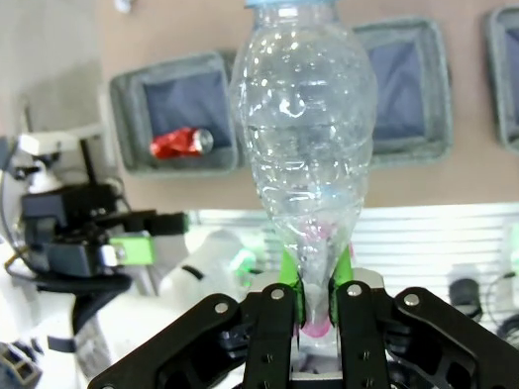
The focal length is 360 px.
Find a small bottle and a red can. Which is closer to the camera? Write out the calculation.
Small bottle: pixel (304, 79), depth ≈ 9.6 cm
Red can: pixel (185, 142), depth ≈ 68.7 cm
Compare the depths: 9.6 < 68.7
Closer to the camera: small bottle
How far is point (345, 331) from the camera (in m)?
0.09
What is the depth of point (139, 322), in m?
0.60
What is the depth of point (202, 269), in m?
0.79
